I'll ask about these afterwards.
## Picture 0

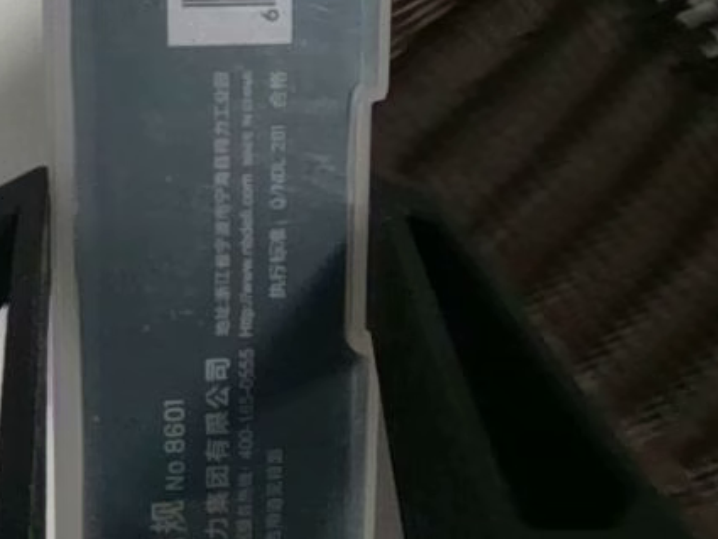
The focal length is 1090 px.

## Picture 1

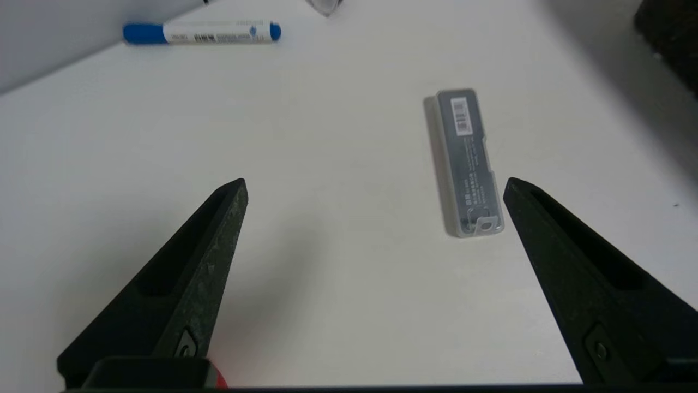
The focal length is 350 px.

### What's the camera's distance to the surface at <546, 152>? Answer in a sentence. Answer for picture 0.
From where the picture was taken, the surface at <546, 152> is about 13.6 inches away.

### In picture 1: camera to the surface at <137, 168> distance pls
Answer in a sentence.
The z-distance from the camera to the surface at <137, 168> is 12.4 inches.

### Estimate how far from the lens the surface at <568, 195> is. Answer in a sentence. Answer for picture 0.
Seen from the camera, the surface at <568, 195> lies at a depth of 13.5 inches.

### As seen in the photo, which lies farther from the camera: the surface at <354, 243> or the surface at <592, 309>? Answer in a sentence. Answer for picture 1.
Between the surface at <354, 243> and the surface at <592, 309>, the greater distance from the camera belongs to the surface at <354, 243>.

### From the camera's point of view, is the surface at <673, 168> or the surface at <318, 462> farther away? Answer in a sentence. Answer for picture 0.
Seen from the camera, of the surface at <318, 462> and the surface at <673, 168> the further one is the surface at <673, 168>.

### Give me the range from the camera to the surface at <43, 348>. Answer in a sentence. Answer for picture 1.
The camera is separated from the surface at <43, 348> by 11.1 inches.

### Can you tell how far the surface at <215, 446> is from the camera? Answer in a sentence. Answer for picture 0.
Seen from the camera, the surface at <215, 446> lies at a depth of 4.5 inches.

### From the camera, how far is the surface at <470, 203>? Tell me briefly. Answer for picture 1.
The surface at <470, 203> is at a depth of 10.9 inches.

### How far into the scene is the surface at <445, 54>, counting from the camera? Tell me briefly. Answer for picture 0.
The camera depth at the surface at <445, 54> is 13.5 inches.

